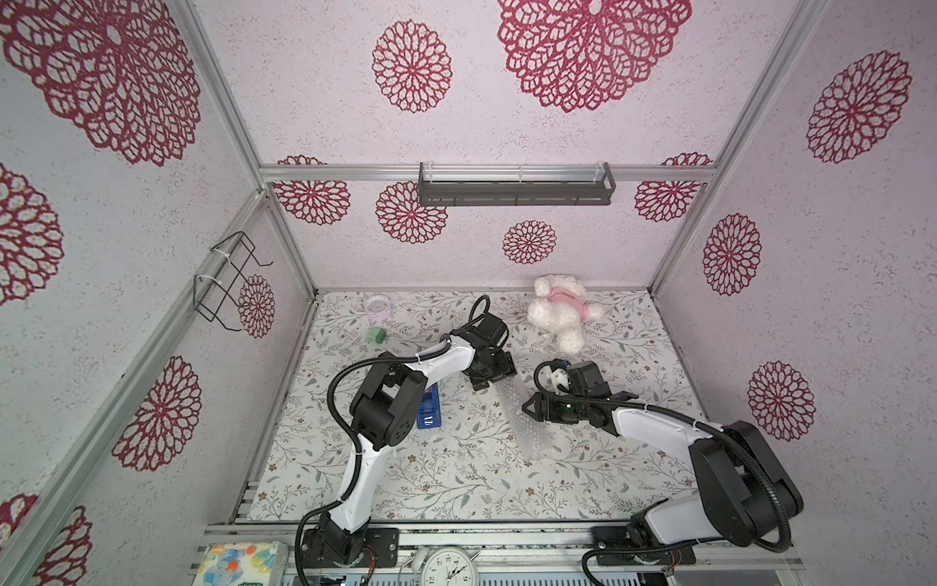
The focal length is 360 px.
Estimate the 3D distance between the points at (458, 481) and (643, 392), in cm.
55.5
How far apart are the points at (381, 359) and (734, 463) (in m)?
0.503
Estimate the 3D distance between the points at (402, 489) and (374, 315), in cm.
52.1
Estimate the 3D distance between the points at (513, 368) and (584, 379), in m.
0.217
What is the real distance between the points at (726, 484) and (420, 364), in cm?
44.5
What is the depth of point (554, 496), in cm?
82.2
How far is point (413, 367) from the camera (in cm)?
58.9
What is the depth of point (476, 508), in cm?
81.0
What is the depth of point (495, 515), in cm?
80.0
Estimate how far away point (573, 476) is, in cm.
84.8
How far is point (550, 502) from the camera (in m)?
0.815
